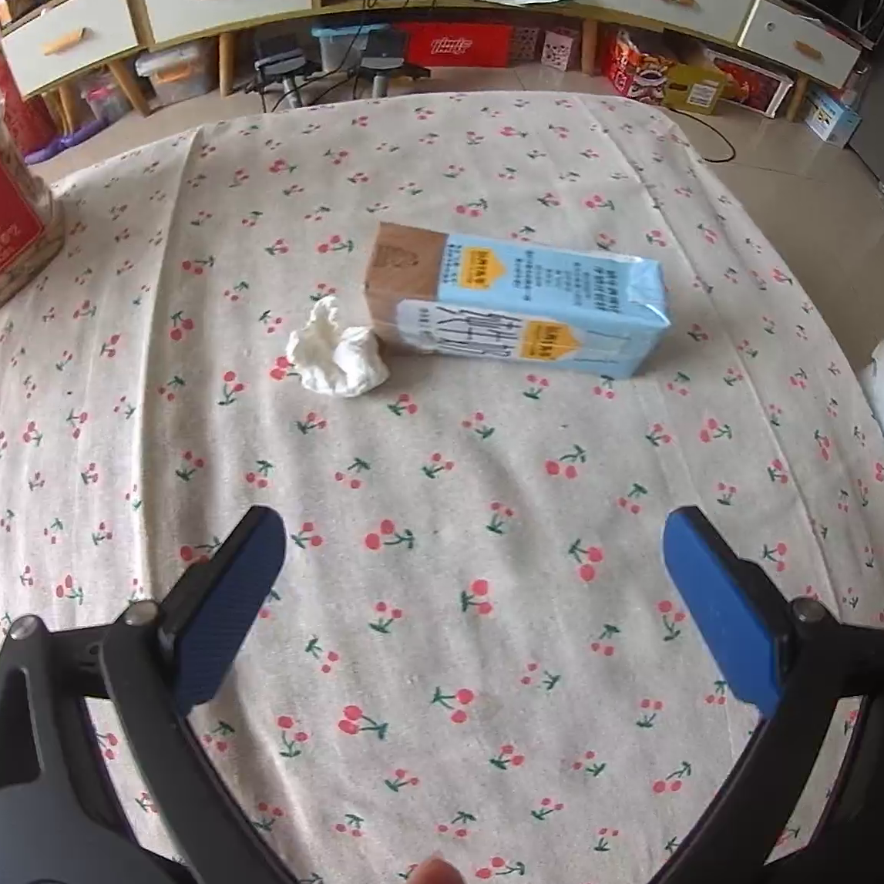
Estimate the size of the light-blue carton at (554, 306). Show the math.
Actual size: about 11.6 cm
Endpoints: (365, 282), (669, 322)
Apparent size = sqrt((669 - 365)^2 + (322 - 282)^2) = 307 px
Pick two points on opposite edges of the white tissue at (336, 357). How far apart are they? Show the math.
Actual size: about 3.5 cm
Endpoints: (310, 390), (363, 326)
Apparent size = sqrt((363 - 310)^2 + (390 - 326)^2) = 83 px
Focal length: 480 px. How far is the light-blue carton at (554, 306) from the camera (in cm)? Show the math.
Distance from the camera = focal length * actual size / apparent size = 480 * 11.6 / 307 = 18.1 cm
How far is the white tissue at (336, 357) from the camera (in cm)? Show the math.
Distance from the camera = focal length * actual size / apparent size = 480 * 3.5 / 83 = 20.2 cm
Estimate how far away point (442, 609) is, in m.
0.161
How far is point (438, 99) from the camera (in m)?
0.308
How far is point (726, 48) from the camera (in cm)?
91.1
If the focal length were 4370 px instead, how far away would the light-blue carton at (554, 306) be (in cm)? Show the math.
Distance from the camera = focal length * actual size / apparent size = 4370 * 11.6 / 307 = 165.1 cm
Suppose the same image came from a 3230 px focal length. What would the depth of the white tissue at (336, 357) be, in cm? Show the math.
Distance from the camera = focal length * actual size / apparent size = 3230 * 3.5 / 83 = 136.2 cm
